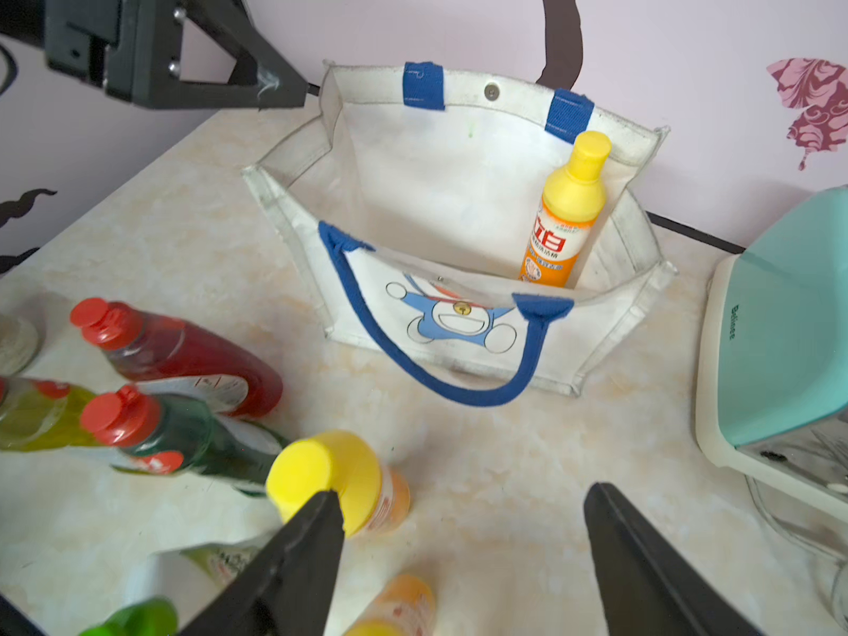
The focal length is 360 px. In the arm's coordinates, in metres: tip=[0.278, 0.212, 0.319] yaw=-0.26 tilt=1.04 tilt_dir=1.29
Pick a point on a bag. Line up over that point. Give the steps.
Bag: pixel (398, 195)
Spot straight below the gripper: (458, 542)
Offset right in the picture: about -0.078 m
Offset up in the picture: about 0.330 m
Picture right, in the arm's axes = (cos(yaw), sin(yaw)) = (cos(-0.26), sin(-0.26)) = (0.966, -0.257)
Picture up, in the arm's axes = (-sin(yaw), cos(yaw)) = (0.257, 0.966)
Move = offset right * picture right + offset up * picture up = -0.078 * (0.966, -0.257) + 0.330 * (0.257, 0.966) = (0.009, 0.339) m
Goal = tip + move = (0.278, 0.212) + (0.009, 0.339) = (0.287, 0.551) m
Distance to move = sqrt(0.009^2 + 0.339^2) = 0.339 m
Lined up before moving (within 0.02 m)? 0.339 >= 0.02, so no
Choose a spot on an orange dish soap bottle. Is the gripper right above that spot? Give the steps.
Orange dish soap bottle: pixel (574, 195)
Spot straight below the gripper: (458, 542)
Offset right in the picture: about 0.092 m
Offset up in the picture: about 0.224 m
Picture right, in the arm's axes = (cos(yaw), sin(yaw)) = (cos(-0.26), sin(-0.26)) = (0.966, -0.257)
Picture up, in the arm's axes = (-sin(yaw), cos(yaw)) = (0.257, 0.966)
Move = offset right * picture right + offset up * picture up = 0.092 * (0.966, -0.257) + 0.224 * (0.257, 0.966) = (0.146, 0.193) m
Goal = tip + move = (0.278, 0.212) + (0.146, 0.193) = (0.424, 0.405) m
Distance to move = sqrt(0.146^2 + 0.193^2) = 0.242 m
Lined up (within 0.02 m)? 0.242 >= 0.02, so no
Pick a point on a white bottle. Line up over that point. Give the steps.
White bottle: pixel (189, 575)
Spot straight below the gripper: (458, 542)
Offset right in the picture: about -0.165 m
Offset up in the picture: about -0.020 m
Picture right, in the arm's axes = (cos(yaw), sin(yaw)) = (cos(-0.26), sin(-0.26)) = (0.966, -0.257)
Picture up, in the arm's axes = (-sin(yaw), cos(yaw)) = (0.257, 0.966)
Move = offset right * picture right + offset up * picture up = -0.165 * (0.966, -0.257) + (-0.020) * (0.257, 0.966) = (-0.165, 0.023) m
Goal = tip + move = (0.278, 0.212) + (-0.165, 0.023) = (0.113, 0.235) m
Distance to move = sqrt((-0.165)^2 + 0.023^2) = 0.167 m
Lined up before moving (within 0.02 m)? 0.167 >= 0.02, so no
